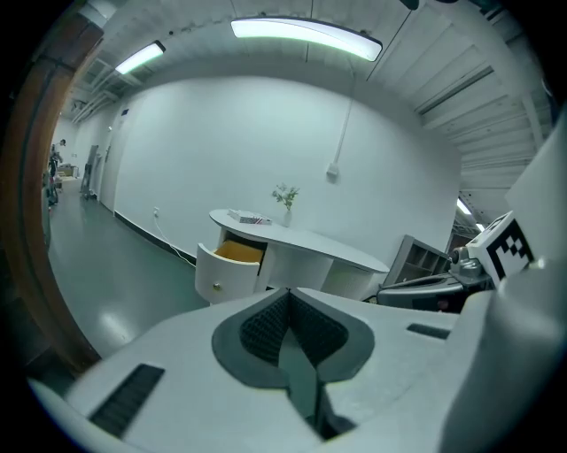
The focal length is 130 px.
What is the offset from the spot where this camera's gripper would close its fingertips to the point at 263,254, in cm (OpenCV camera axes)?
(-13.6, 11.5, 63.4)

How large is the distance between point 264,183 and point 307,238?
62.0 cm

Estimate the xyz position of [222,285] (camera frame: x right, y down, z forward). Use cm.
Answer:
(-22.9, 22.0, 43.5)

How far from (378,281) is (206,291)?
5.250 feet

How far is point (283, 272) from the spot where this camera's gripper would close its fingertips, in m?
1.165

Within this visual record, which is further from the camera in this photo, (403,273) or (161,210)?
(161,210)

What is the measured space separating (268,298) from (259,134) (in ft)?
4.391

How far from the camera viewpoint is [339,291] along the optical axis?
2.660ft

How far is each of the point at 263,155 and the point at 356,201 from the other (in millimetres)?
934

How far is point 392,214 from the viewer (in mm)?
1136

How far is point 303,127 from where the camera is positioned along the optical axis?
3.457 feet

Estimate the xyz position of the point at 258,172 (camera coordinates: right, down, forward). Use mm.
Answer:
(-244, -458, 1120)

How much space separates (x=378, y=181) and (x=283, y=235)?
1.083 metres

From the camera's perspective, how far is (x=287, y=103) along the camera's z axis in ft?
3.344

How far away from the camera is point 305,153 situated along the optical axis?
108.8cm

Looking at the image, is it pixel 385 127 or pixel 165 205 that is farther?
pixel 165 205

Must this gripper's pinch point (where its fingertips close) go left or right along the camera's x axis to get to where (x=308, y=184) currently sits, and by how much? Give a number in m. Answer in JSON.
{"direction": "right", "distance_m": 0.189}

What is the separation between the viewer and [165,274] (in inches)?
37.18

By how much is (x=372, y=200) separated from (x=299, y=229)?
0.759 m

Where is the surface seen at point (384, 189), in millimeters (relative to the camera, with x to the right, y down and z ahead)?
(961, -342, 1107)

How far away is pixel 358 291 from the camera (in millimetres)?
779

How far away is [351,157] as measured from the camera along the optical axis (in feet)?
3.538

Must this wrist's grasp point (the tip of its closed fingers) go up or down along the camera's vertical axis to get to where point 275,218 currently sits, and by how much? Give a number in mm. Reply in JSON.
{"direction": "up", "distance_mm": 113}

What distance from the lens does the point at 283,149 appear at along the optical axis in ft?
3.568

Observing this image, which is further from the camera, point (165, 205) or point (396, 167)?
point (165, 205)
